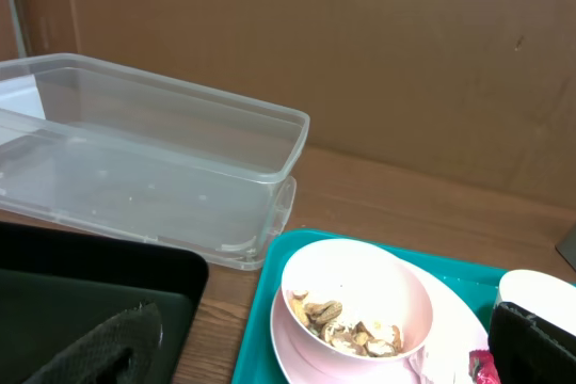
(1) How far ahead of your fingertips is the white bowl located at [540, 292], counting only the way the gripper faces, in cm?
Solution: 19.8 centimetres.
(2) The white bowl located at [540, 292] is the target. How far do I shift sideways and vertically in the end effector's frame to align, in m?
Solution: Right: 0.217 metres and down: 0.171 metres.
